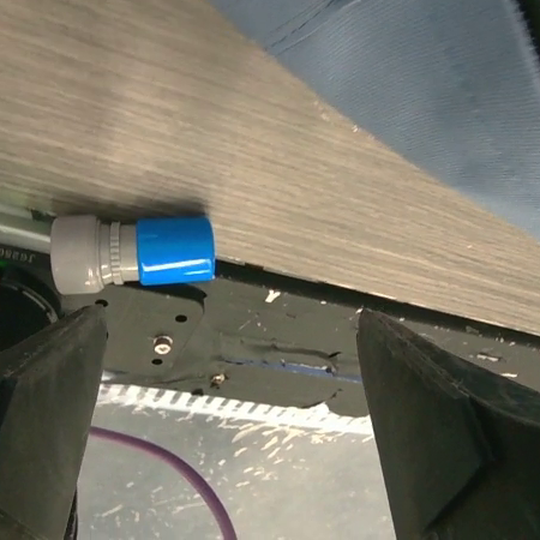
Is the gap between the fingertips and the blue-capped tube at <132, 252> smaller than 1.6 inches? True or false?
false
